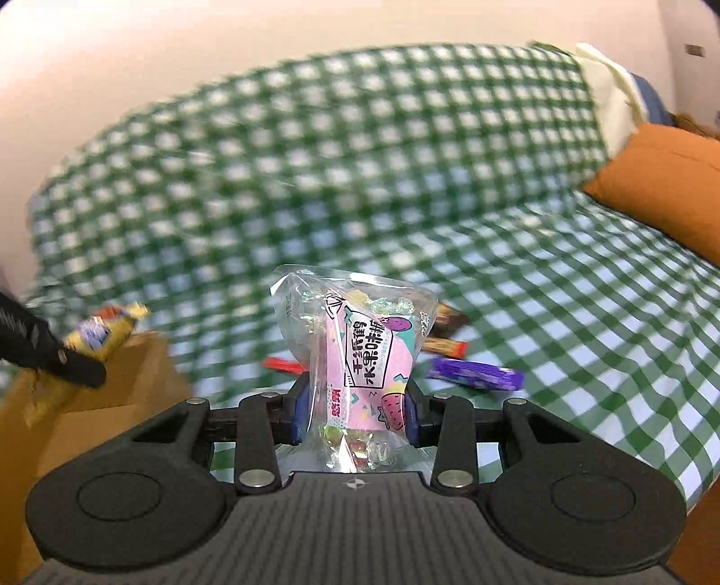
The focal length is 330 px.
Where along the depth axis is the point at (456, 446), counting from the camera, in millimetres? 68mm
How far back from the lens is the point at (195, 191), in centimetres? 55.3cm
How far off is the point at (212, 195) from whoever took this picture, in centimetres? 56.1cm
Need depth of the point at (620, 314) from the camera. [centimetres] 37.3cm
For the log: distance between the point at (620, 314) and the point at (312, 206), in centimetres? 54.9cm
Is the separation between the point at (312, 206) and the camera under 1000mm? yes
